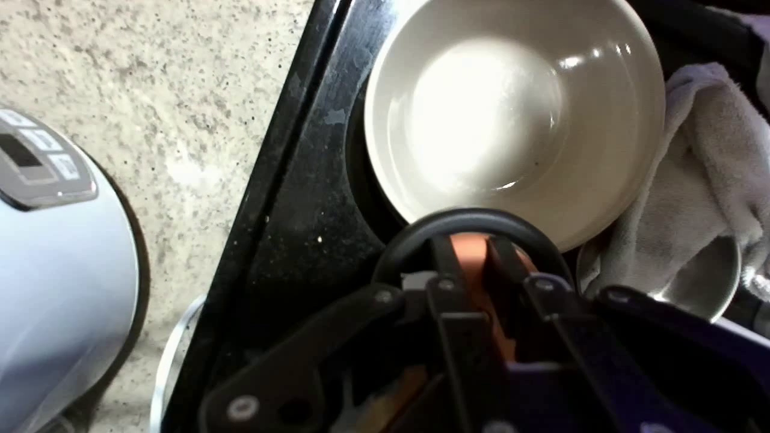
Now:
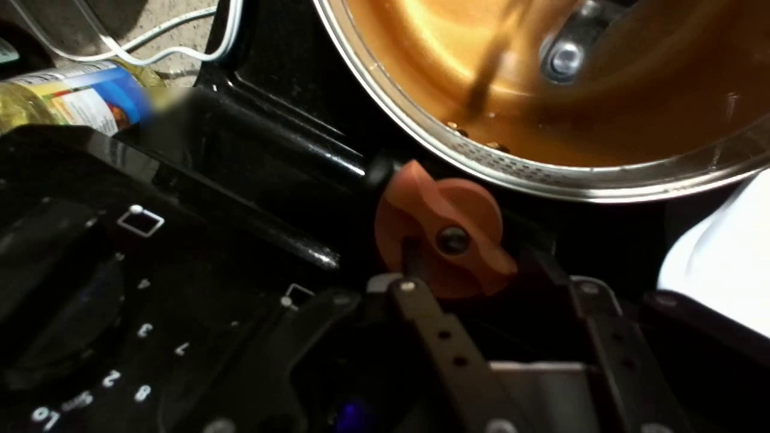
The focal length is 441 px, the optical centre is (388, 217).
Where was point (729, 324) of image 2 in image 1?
on the gripper
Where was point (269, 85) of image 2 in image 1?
out of view
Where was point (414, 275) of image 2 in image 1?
on the gripper
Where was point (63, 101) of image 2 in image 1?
out of view
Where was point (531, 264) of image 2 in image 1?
on the gripper
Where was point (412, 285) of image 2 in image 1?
on the gripper
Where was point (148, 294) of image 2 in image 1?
out of view
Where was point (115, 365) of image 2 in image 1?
out of view
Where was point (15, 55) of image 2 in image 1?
out of view
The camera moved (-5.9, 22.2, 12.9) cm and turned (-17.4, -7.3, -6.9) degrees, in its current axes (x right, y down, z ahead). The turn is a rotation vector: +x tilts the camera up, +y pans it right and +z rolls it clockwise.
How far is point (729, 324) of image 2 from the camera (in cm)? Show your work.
In image 1: it moves with the camera, so can't triangulate
Depth ≈ 10.8 cm
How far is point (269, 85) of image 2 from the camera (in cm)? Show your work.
In image 1: out of view, so can't triangulate
Depth ≈ 31.4 cm
